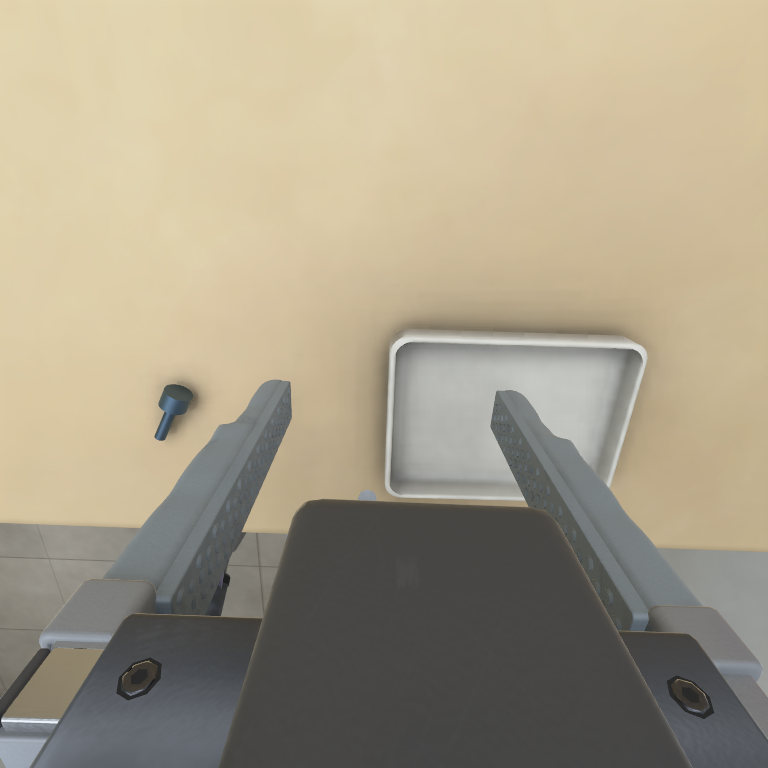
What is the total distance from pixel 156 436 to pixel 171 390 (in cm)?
2.9

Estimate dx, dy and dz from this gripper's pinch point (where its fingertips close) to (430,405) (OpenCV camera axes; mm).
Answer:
(21, 3, 51)

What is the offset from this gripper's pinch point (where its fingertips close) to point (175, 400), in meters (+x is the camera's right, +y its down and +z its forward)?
(-0.106, 0.000, 0.038)

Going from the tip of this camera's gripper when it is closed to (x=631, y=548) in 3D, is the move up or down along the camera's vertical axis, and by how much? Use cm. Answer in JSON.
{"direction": "down", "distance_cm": 2.6}

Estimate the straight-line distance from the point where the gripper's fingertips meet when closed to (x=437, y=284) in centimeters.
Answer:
6.6

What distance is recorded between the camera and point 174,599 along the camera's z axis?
0.242 feet

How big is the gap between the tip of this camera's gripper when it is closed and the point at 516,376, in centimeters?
7.9

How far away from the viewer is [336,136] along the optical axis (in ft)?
0.571

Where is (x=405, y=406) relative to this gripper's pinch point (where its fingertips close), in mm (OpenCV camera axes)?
(8, 4, 51)

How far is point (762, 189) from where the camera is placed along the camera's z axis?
182 mm

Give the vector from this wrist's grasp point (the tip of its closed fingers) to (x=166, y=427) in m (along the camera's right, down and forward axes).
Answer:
(-0.117, 0.015, 0.049)

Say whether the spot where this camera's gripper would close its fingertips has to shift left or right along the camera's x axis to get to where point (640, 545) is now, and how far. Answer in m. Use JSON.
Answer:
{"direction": "right", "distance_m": 0.051}

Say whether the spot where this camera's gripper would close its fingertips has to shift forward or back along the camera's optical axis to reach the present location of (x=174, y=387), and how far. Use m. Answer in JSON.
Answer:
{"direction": "forward", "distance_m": 0.045}

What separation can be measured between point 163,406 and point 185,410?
0.41 inches

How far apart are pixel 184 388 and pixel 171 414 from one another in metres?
0.015

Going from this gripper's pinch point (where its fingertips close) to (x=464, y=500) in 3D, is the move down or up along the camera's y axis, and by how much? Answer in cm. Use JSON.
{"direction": "down", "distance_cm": 6.1}

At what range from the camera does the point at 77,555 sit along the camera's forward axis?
1.380m

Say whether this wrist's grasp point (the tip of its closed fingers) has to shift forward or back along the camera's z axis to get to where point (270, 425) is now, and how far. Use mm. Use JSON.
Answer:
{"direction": "back", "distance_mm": 32}

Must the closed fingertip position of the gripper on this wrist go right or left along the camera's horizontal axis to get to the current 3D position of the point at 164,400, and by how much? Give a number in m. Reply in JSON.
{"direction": "left", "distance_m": 0.112}

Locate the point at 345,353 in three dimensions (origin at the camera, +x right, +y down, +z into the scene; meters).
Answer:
(-0.019, -0.015, 0.211)
